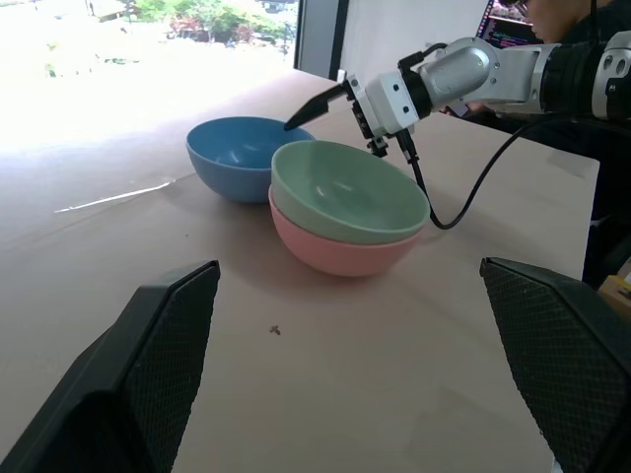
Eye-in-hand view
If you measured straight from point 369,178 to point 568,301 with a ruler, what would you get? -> Close to 30.3cm.
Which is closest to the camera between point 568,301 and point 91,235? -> It's point 568,301.
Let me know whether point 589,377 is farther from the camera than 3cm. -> yes
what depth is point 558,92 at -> Roughly 31.6cm.
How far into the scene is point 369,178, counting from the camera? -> Its depth is about 36.6cm.
